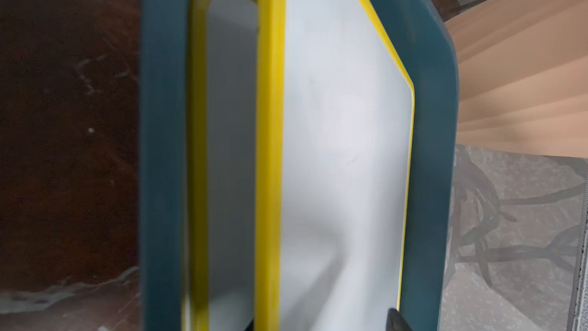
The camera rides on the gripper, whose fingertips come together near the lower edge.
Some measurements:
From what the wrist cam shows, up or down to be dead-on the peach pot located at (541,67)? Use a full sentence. Aiming the end effector at the peach pot located at (541,67) requires, in the camera image, a move up.
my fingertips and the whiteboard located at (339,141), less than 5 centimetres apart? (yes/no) no
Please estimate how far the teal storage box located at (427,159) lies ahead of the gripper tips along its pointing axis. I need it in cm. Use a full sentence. Along where the gripper points, the separation between its tips and the teal storage box located at (427,159) is 17.2 centimetres.
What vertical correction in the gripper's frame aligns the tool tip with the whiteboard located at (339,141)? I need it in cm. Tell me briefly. Go 5.9 centimetres up.
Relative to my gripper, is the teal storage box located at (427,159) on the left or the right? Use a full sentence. With the gripper as reference, the teal storage box located at (427,159) sits to the right.
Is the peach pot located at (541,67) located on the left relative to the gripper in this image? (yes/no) no
